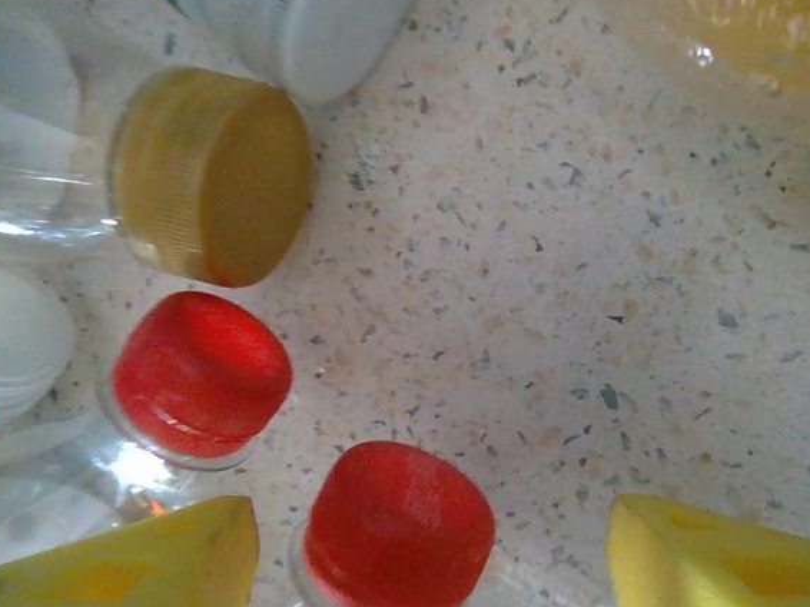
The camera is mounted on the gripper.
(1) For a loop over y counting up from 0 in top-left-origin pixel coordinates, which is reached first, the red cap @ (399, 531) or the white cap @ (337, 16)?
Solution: The white cap
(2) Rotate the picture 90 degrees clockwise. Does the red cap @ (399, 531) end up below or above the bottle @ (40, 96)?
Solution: Below
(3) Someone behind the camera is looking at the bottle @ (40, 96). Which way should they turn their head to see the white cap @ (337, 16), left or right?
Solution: Right
